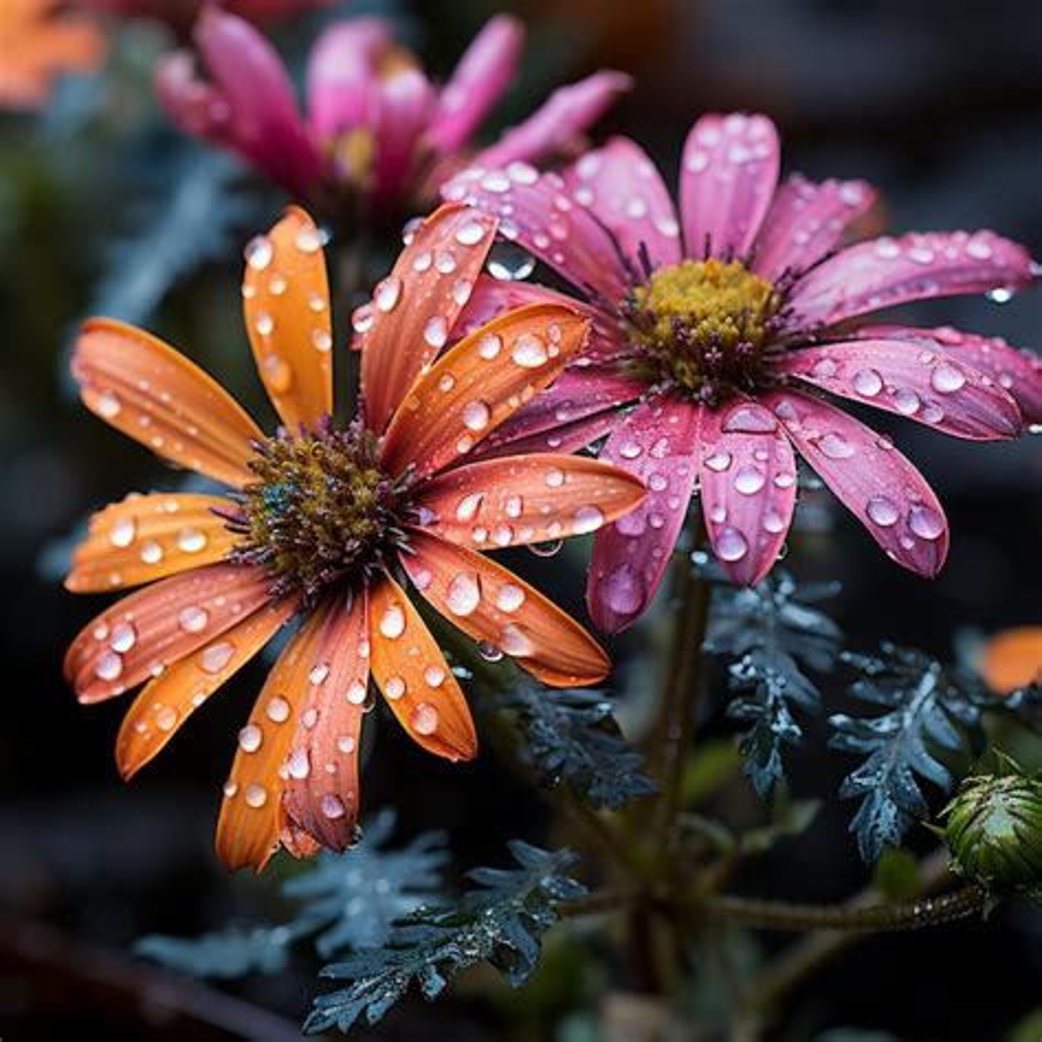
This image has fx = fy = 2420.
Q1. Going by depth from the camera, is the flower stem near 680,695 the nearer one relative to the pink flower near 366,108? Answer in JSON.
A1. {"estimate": true}

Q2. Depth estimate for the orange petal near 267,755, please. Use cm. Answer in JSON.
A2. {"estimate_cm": 21.0}

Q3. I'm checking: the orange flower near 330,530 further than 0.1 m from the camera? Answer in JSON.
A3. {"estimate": true}

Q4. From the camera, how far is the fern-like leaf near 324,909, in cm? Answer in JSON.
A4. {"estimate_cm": 23.8}

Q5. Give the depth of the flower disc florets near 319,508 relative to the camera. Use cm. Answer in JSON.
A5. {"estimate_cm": 22.6}

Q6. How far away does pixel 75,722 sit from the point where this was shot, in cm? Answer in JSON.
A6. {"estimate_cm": 36.0}

